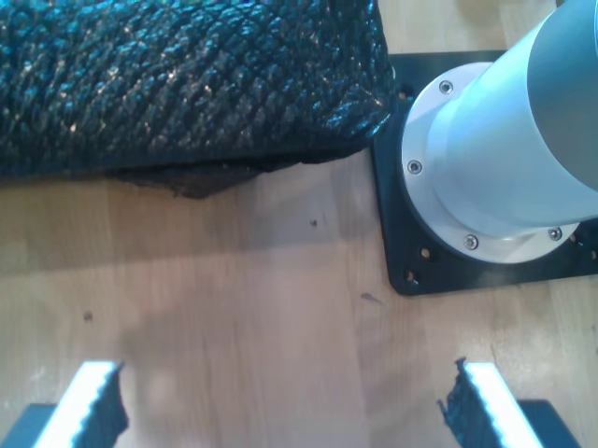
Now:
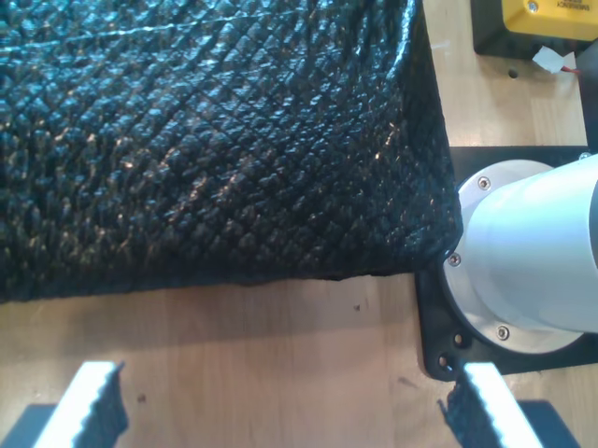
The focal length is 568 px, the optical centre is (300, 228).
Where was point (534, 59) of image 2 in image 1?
out of view
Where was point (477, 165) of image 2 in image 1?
[439, 69]
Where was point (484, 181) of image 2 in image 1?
[446, 85]
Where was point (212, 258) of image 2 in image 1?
[113, 133]
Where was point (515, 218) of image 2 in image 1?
[468, 108]
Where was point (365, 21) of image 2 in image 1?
out of view
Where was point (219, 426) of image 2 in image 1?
[169, 343]
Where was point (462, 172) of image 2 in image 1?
[422, 77]
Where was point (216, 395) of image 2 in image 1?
[165, 312]
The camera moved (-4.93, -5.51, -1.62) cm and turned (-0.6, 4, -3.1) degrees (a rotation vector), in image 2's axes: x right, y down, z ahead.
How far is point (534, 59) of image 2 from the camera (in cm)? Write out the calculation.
Same point in image 1: out of view, so can't triangulate
Depth by eye ≈ 39.0 cm
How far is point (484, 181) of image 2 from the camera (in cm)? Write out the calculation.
Same point in image 1: (446, 85)
Lens distortion: small
Without the rotation = (446, 85) rotated by (0.6, -4, 3.1) degrees = (412, 88)
Parallax in y = 88 - 181 = -93 px
Pixels from centre = 88 - 228 = -140 px
Depth = (focal length · move down - pixels from centre · move ahead) / parallax = (568 · (-5.51) - (-140) · (-1.62)) / (-93) = (-3129.68 - 226.8) / (-93) = -3356.48 / (-93) = 36.1 cm
